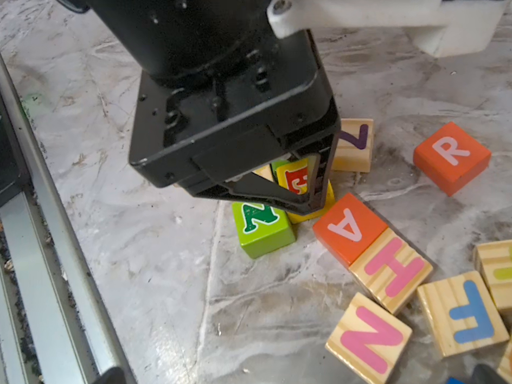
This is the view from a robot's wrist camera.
Operator: Would a 1 centimetre slot accommodate the glared wood block seen at 467,325 widthwise? (Y/N)
Robot: N
